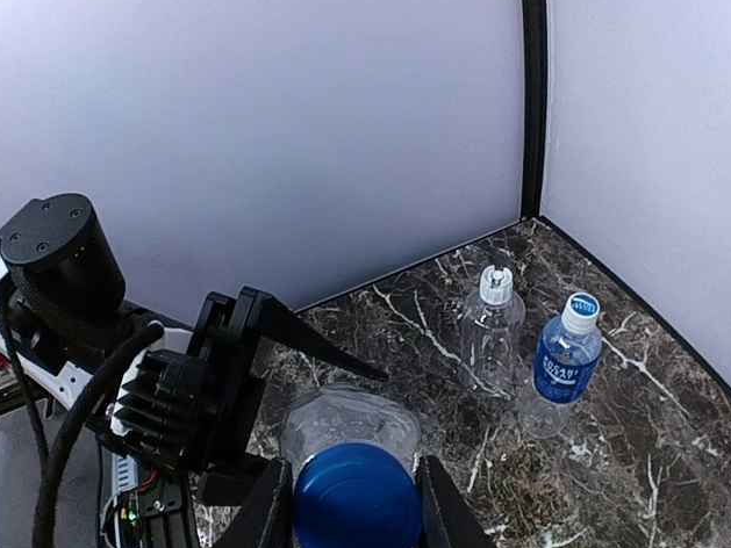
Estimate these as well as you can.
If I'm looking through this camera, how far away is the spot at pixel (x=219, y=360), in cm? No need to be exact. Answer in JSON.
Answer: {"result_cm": 18}
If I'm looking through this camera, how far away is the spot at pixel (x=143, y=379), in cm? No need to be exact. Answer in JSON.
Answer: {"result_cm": 11}
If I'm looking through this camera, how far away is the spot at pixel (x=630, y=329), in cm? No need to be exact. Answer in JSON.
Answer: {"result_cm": 50}
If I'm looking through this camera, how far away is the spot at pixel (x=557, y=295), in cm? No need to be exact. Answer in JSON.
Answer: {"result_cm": 57}
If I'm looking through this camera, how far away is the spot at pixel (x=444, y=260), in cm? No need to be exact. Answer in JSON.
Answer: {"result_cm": 68}
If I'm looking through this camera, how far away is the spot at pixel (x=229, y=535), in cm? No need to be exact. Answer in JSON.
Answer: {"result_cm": 6}
